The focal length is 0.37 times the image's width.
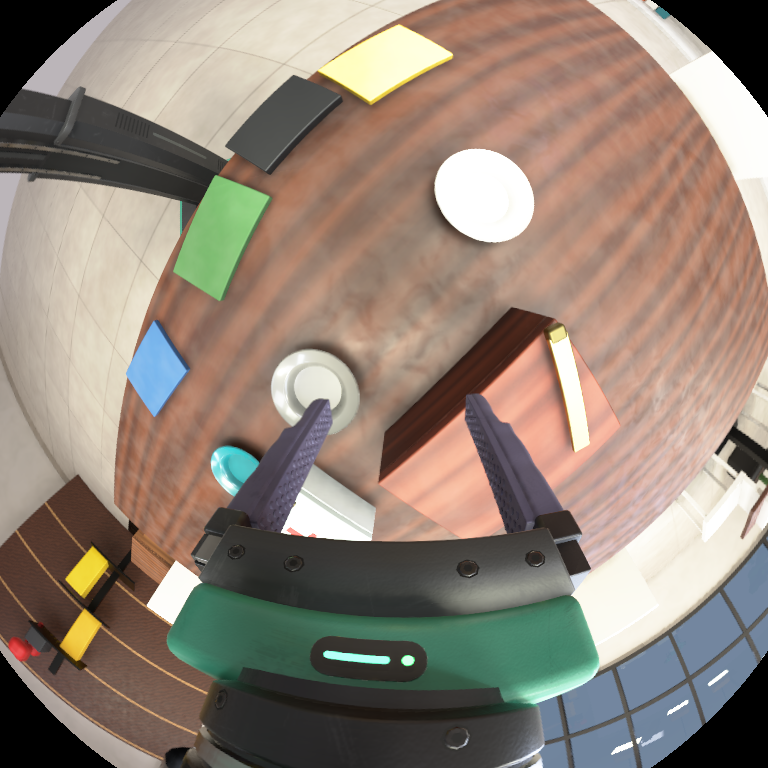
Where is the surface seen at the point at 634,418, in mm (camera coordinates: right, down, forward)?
(369, 51, 297)

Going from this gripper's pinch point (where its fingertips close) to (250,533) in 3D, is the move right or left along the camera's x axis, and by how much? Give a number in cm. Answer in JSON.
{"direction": "left", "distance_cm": 4.1}

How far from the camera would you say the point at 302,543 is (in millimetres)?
56

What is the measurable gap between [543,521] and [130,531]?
3.661 m

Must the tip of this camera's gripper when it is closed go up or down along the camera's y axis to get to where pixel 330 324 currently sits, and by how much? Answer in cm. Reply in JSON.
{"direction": "up", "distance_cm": 7.7}

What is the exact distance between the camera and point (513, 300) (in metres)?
0.264

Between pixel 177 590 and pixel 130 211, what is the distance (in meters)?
1.903

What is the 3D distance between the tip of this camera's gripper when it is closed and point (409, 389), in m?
0.139

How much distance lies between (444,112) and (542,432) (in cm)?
33.6

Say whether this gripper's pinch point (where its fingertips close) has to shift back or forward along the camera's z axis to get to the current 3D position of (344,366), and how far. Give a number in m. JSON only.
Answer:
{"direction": "forward", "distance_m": 0.113}

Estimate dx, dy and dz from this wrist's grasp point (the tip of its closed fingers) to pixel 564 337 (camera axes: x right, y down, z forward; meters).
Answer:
(0.120, -0.048, 0.003)

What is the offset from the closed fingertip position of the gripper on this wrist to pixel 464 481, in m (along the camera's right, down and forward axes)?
(0.063, 0.071, 0.064)

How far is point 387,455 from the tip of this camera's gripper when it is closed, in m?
0.112

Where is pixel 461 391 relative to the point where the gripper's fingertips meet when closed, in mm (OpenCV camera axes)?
(57, -9, 65)

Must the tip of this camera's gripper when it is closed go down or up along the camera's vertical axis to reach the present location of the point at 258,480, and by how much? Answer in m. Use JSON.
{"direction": "down", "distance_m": 0.021}

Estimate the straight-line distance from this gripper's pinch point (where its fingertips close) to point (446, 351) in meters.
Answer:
0.142

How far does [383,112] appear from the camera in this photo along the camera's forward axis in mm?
200

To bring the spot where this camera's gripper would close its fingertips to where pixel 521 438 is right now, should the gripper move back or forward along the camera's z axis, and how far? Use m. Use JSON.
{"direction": "forward", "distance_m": 0.046}

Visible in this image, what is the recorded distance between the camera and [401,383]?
0.303 metres

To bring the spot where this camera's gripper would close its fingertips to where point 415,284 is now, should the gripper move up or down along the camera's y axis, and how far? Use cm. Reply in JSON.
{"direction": "up", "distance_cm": 11.4}
